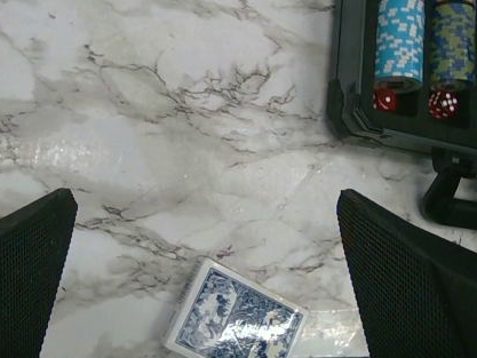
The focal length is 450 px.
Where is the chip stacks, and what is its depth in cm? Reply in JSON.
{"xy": [404, 0], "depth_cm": 34.8}
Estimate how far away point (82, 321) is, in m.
0.301
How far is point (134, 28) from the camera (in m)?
0.347
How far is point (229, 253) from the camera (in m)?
0.340
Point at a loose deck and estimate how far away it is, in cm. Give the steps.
Position in the image: (236, 327)
Edges: (182, 300), (290, 354)
Span in the image = sqrt((290 - 182)^2 + (354 - 300)^2) = 121 px
Actual span ≈ 8.9 cm
Depth = focal length * actual span / span in the image = 450 * 8.9 / 121 = 33.1 cm
